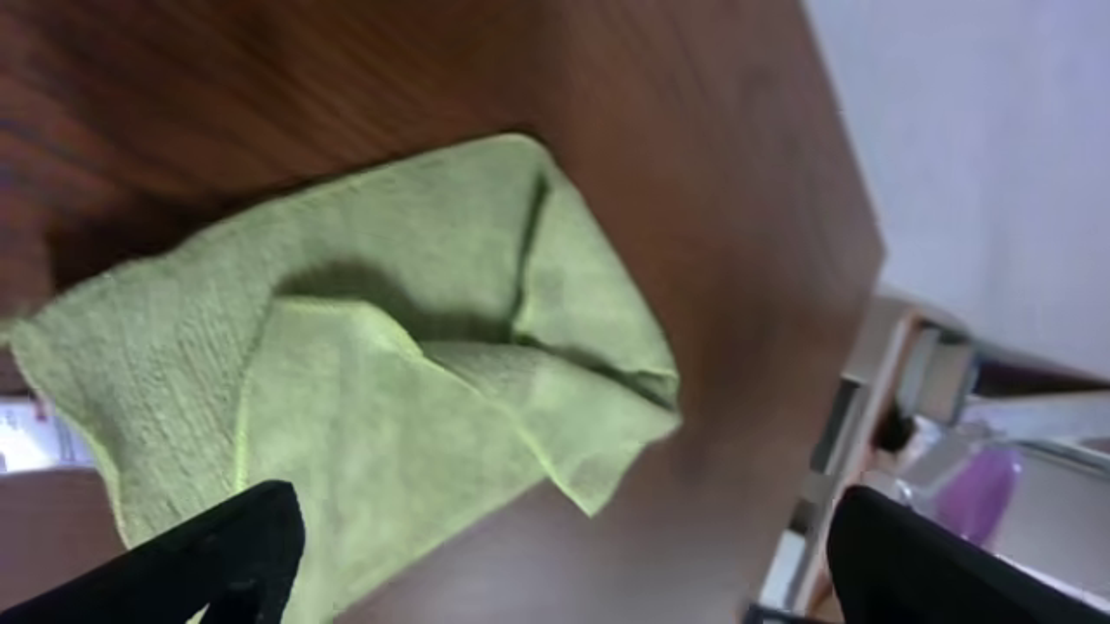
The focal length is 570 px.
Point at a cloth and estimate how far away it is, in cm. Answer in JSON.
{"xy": [387, 347], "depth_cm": 21.6}
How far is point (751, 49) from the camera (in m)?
0.380
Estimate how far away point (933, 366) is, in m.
1.090
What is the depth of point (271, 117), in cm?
17.5
